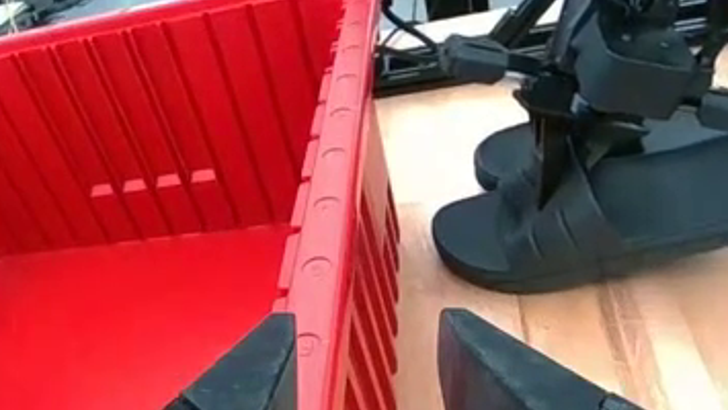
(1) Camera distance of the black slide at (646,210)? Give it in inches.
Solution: 16.6 in
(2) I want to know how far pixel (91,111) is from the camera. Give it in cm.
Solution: 49.9 cm
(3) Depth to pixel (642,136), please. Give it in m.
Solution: 0.443 m
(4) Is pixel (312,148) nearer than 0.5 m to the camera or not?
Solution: Yes
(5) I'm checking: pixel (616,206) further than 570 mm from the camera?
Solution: No
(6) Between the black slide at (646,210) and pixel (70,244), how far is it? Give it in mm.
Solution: 467 mm
